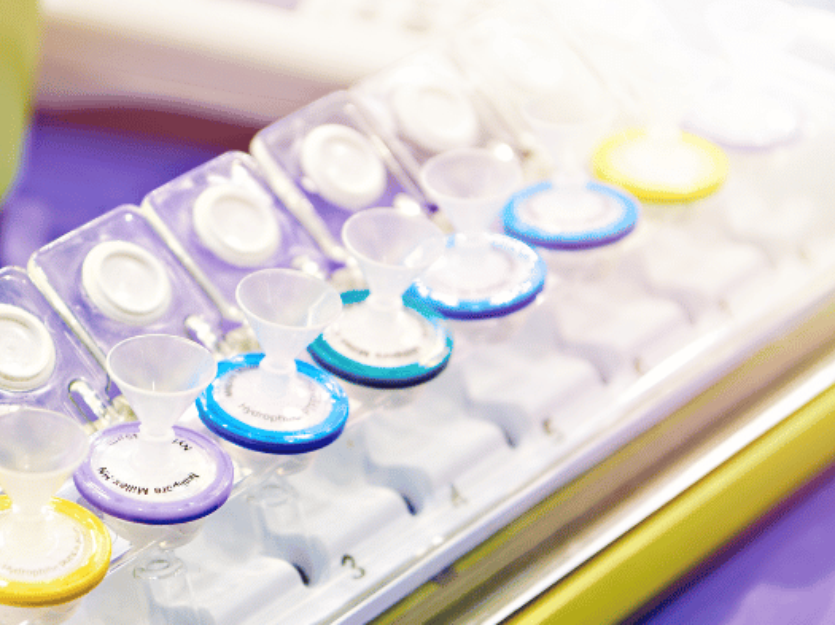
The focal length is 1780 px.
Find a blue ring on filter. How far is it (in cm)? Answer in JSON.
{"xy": [271, 436], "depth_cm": 40.3}
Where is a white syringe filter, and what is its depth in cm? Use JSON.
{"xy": [29, 519], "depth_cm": 36.9}
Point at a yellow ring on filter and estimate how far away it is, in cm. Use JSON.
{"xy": [19, 589], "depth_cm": 35.7}
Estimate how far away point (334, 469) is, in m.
0.43
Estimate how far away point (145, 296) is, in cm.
43.7
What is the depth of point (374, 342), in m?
0.44
